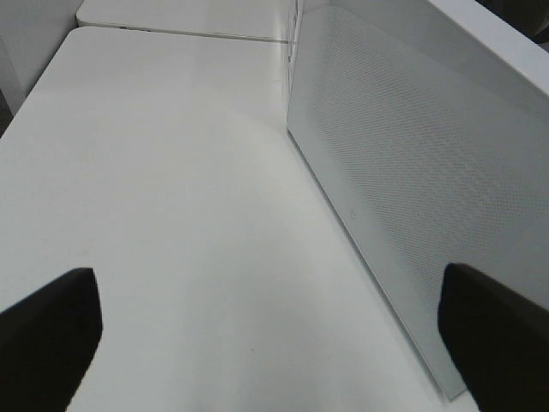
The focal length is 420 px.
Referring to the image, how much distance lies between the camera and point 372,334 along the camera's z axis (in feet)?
1.189

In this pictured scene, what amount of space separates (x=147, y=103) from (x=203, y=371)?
348 mm

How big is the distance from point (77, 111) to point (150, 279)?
26.7cm

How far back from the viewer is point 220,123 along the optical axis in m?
0.531

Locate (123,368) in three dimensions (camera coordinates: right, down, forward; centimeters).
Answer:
(-11.6, 14.1, 33.1)

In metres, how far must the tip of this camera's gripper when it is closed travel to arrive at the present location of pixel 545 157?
0.169

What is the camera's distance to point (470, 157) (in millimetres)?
256

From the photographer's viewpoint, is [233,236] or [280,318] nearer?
[280,318]

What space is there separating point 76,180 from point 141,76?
196mm

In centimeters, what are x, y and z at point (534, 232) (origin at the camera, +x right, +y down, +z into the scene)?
(13.9, 2.4, 22.6)

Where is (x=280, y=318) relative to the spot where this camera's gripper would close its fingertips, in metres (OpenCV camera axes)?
(0.006, 0.082, 0.246)

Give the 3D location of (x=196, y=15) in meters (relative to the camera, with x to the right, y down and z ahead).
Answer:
(-0.127, -0.283, 0.703)

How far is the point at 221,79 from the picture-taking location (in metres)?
0.591

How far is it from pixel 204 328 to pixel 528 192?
0.260 meters

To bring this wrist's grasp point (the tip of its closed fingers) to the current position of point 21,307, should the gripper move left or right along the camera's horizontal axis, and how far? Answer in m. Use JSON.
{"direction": "left", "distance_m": 0.054}

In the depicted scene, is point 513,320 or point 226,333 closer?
point 513,320

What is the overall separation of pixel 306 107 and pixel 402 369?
0.888ft

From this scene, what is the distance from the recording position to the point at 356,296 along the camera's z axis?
384 mm

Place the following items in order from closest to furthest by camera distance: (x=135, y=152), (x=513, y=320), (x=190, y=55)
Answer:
(x=513, y=320)
(x=135, y=152)
(x=190, y=55)

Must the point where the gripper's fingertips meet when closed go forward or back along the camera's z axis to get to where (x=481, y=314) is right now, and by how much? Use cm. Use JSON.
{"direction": "back", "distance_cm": 2.0}

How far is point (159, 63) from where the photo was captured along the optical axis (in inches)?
23.94

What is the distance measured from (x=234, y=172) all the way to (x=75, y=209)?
168 millimetres

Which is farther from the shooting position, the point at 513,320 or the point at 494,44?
the point at 494,44

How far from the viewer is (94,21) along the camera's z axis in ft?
2.216

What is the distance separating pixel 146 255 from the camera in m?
0.400

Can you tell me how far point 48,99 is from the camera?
1.777 feet

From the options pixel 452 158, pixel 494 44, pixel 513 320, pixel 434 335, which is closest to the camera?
pixel 513 320
